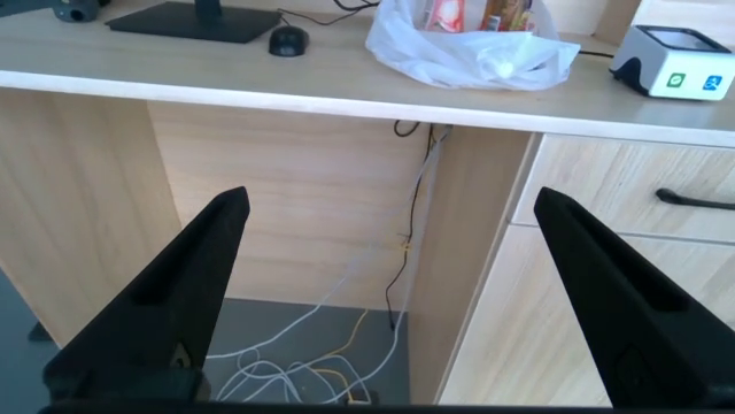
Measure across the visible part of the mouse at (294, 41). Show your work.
True span ~ 5.4 cm
Edges: (269, 41), (308, 41)
Span in the image = 308 - 269 = 39 px
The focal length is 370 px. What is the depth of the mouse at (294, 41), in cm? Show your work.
Distance = focal length * true span / span in the image = 370 * 5.4 / 39 = 51.2 cm
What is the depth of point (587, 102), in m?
0.43
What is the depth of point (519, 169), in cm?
45.3
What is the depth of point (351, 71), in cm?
46.7
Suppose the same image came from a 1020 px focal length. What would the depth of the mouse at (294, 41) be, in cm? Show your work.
Distance = focal length * true span / span in the image = 1020 * 5.4 / 39 = 141.2 cm
